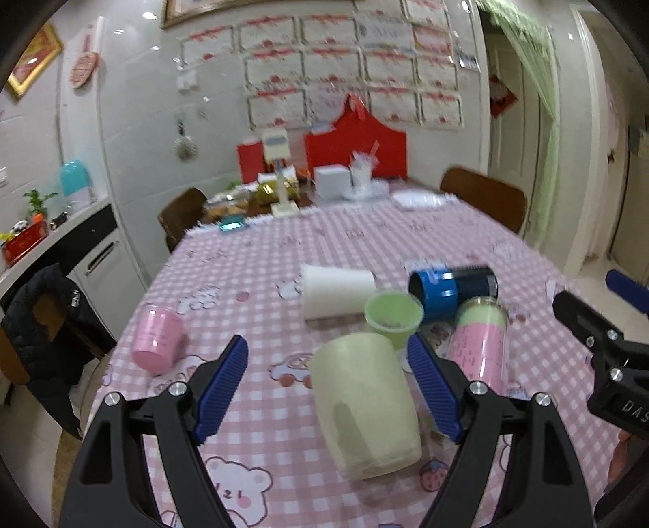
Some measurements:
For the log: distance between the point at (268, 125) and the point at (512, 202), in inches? Around 39.8 inches, point to point.
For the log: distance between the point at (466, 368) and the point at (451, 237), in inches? Around 15.4 inches, point to point.
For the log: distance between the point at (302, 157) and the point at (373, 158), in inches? Around 17.2 inches, point to point.
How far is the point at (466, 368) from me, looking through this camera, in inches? Close to 6.5 inches.
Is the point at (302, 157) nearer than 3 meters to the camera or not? yes
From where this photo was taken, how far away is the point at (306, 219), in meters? About 0.621 meters from the camera.
